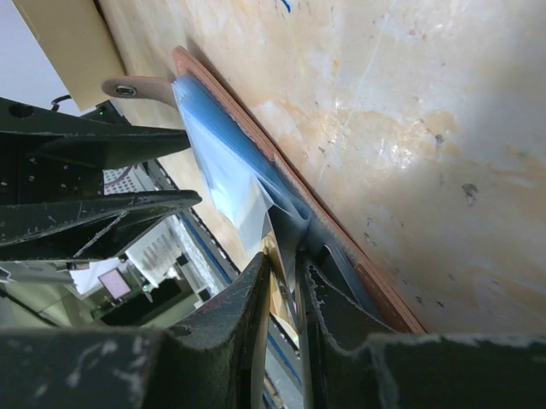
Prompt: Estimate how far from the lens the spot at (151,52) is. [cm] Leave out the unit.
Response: 19.5

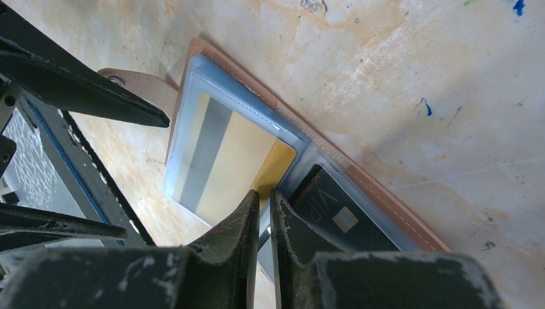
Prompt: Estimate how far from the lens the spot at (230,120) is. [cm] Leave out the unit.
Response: 13.5

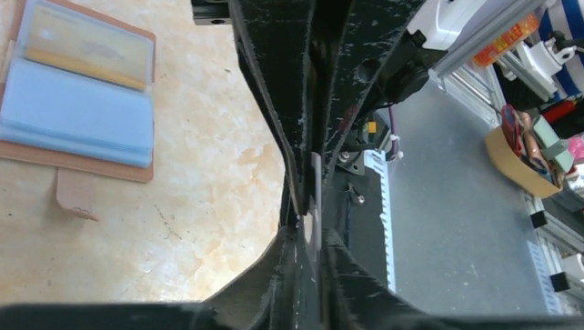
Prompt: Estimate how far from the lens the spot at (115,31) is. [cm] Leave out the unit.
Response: 35.0

